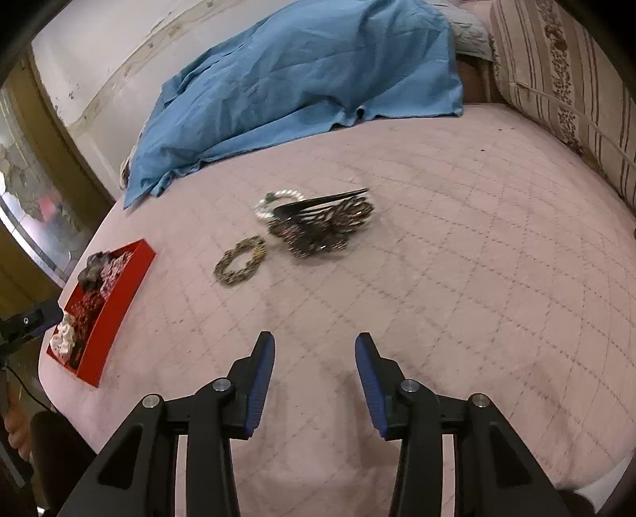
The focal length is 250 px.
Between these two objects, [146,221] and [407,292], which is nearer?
[407,292]

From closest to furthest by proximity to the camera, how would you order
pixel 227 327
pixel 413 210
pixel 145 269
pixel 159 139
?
1. pixel 227 327
2. pixel 413 210
3. pixel 145 269
4. pixel 159 139

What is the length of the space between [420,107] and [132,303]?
62.8 centimetres

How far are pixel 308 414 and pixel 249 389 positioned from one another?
8.0 cm

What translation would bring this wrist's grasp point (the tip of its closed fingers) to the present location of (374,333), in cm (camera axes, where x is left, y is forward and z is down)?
(-4.0, 2.9, 0.3)

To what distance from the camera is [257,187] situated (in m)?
0.35

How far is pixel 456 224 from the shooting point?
193 mm

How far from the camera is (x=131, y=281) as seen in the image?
0.28 metres

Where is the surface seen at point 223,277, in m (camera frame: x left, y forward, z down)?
(0.094, 0.244, 0.003)

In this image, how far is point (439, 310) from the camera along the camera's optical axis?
15.1cm

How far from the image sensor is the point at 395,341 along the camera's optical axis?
0.490ft

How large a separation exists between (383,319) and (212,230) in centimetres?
25.9

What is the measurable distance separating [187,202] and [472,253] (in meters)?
0.47

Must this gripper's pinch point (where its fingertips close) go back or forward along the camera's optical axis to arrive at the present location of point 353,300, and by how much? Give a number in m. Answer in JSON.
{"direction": "forward", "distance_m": 0.052}

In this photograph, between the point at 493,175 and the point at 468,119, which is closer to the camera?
the point at 493,175

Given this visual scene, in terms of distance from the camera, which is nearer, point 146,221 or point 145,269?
point 145,269

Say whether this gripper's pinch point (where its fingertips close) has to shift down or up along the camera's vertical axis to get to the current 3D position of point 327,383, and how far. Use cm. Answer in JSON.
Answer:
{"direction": "down", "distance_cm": 3.4}

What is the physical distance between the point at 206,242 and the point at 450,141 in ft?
1.25

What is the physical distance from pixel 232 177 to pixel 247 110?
0.20 m

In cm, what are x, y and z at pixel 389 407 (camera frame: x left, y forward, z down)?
(-2.6, 7.1, 4.5)

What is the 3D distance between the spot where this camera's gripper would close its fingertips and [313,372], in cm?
3.8

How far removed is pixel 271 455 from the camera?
4.83 inches

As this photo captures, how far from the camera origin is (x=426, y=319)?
15.1cm

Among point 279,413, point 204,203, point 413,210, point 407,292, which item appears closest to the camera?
point 279,413

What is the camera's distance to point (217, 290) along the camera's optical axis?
0.24 m

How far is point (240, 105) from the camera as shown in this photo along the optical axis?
0.45m

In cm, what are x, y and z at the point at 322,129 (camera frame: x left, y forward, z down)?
(-1.8, 43.4, -29.5)
